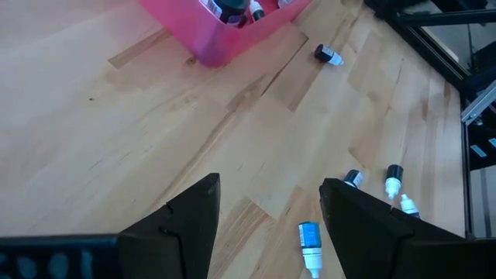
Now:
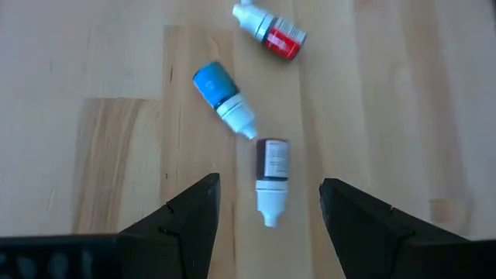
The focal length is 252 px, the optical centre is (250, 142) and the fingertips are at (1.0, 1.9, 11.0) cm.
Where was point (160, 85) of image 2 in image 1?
[280, 214]
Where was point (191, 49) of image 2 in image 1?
[302, 205]
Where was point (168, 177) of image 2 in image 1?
[259, 269]
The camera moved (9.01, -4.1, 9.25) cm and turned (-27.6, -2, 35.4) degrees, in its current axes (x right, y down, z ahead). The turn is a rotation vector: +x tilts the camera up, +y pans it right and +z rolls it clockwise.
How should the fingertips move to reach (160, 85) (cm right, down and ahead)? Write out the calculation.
Same point in image 1: (280, 214)
Lens distortion: small
Corrected for the turn = (280, 214) rotated by (27.6, 2, -35.4) degrees = (288, 64)
Shift in x = 288 - 160 = 128 px
Pixels from centre = 288 - 250 = 38 px
Depth = (focal length × move right - pixels from centre × move ahead) / shift = (252 × 9.01 - 38 × 9.25) / 128 = (2270.52 - 351.5) / 128 = 1919.02 / 128 = 15.0 cm
Right of the camera = (x - centre x) × depth / focal length = (160 - 250) × 15.0 / 252 = -5.4 cm
Down from the camera = (y - centre y) × depth / focal length = (85 - 142) × 15.0 / 252 = -3.4 cm
From the fingertips = (right, down, depth) - fingertips = (-5.4, -3.4, 15.0) - (1.0, 1.9, 11.0) = (-6.4, -5.3, 4.0) cm
Between the fingers? no
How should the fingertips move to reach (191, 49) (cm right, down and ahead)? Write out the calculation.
Same point in image 1: (302, 205)
Lens distortion: small
Corrected for the turn = (302, 205) rotated by (27.6, 2, -35.4) degrees = (303, 42)
Shift in x = 303 - 191 = 112 px
Pixels from centre = 303 - 250 = 53 px
Depth = (focal length × move right - pixels from centre × move ahead) / shift = (252 × 9.01 - 53 × 9.25) / 112 = (2270.52 - 490.25) / 112 = 1780.27 / 112 = 15.9 cm
Right of the camera = (x - centre x) × depth / focal length = (191 - 250) × 15.9 / 252 = -3.7 cm
Down from the camera = (y - centre y) × depth / focal length = (49 - 142) × 15.9 / 252 = -5.9 cm
From the fingertips = (right, down, depth) - fingertips = (-3.7, -5.9, 15.9) - (1.0, 1.9, 11.0) = (-4.7, -7.8, 4.9) cm
Between the fingers? no
